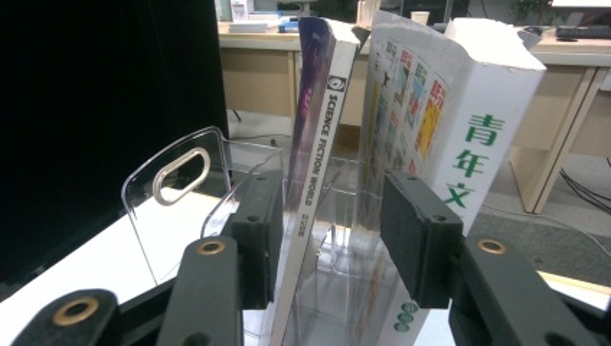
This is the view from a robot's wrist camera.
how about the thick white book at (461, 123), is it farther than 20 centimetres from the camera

No

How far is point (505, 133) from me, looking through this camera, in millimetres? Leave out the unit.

87

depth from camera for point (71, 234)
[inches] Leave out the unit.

48.0

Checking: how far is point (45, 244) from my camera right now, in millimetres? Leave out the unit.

1138

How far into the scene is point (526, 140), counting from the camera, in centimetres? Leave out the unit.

131.3

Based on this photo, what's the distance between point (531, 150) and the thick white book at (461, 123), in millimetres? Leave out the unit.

1782

